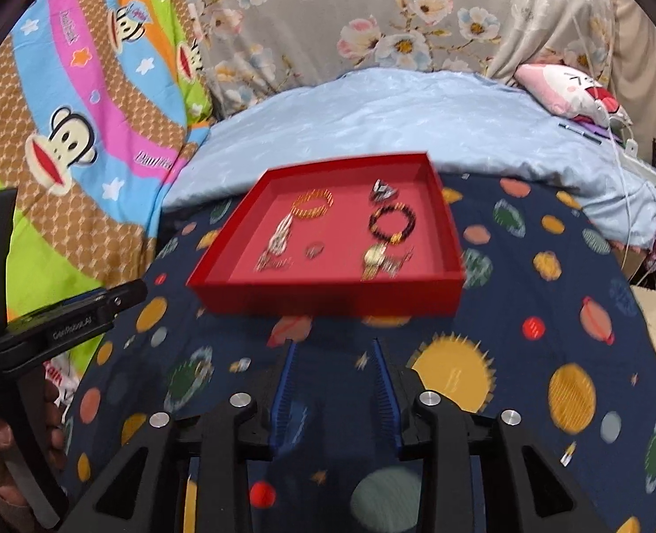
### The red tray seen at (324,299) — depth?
Roughly 218 mm.

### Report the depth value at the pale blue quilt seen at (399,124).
Roughly 499 mm from the viewpoint.

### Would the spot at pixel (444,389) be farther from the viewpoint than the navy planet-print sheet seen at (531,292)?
no

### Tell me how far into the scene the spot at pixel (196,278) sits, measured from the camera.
I'd say 250 mm.

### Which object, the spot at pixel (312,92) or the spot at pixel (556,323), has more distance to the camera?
The spot at pixel (312,92) is further.

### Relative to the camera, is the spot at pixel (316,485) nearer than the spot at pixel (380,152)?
yes

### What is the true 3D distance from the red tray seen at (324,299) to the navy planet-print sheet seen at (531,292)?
About 193 mm.

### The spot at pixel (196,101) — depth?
805 mm from the camera.

